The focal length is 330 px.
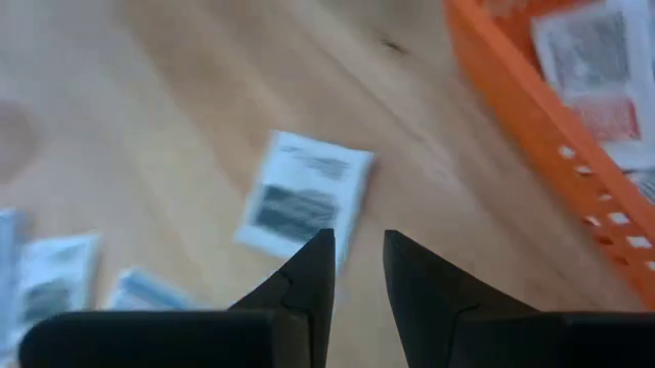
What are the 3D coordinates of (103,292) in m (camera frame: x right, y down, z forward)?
(-0.122, 0.060, 0.180)

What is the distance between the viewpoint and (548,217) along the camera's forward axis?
13.0 centimetres

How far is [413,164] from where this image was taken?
15.0 cm

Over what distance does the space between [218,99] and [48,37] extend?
6.79 inches

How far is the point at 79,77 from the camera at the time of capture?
9.02 inches

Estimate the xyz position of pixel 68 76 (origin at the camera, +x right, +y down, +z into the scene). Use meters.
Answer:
(-0.183, -0.076, 0.232)

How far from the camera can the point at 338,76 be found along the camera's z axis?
171 millimetres

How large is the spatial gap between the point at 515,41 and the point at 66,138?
0.881ft

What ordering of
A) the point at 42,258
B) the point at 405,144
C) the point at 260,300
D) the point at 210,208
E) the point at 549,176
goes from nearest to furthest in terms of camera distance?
the point at 260,300 → the point at 549,176 → the point at 405,144 → the point at 210,208 → the point at 42,258

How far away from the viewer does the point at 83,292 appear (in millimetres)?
184

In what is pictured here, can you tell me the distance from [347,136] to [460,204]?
6.0cm

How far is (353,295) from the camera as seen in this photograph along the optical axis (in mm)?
143

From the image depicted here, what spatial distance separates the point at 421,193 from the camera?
146 mm

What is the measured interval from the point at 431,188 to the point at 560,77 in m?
0.066

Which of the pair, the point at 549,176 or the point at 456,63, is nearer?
the point at 549,176

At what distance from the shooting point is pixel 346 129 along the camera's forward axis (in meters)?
0.163

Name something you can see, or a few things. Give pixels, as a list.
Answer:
- orange basket [542,113]

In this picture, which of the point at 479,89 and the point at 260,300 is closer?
the point at 260,300
